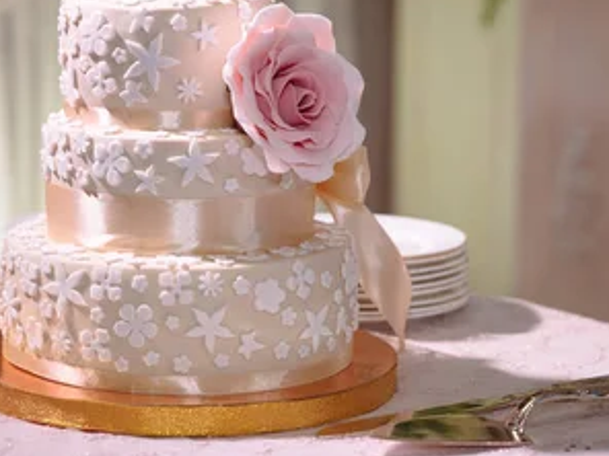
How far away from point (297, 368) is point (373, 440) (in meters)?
0.14

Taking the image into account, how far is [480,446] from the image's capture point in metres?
1.89

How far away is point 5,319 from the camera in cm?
208

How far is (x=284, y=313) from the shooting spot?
196cm

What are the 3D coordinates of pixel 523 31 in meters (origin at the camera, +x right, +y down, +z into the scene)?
(0.59, -0.53, 4.66)

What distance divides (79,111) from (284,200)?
0.27m

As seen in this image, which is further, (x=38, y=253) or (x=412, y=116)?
(x=412, y=116)

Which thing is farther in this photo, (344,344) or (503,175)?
(503,175)

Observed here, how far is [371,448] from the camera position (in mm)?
1877

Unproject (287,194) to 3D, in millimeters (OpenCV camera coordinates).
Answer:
(-21, -40, 2007)

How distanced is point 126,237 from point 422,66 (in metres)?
2.92

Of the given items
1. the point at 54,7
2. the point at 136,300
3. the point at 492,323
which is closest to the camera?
the point at 136,300

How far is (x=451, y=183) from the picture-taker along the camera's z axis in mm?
4845

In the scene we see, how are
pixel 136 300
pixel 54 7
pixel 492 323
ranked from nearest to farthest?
pixel 136 300
pixel 492 323
pixel 54 7

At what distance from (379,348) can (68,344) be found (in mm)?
436

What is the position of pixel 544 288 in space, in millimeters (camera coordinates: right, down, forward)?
(681, 173, 4881)

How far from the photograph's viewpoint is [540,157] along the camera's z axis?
15.6 ft

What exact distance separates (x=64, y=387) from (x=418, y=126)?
117 inches

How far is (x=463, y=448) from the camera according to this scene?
1.89m

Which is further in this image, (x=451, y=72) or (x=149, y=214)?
(x=451, y=72)

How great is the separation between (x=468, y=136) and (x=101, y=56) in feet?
9.62

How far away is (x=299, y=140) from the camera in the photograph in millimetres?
1937

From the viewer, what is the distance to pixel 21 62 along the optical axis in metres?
4.22
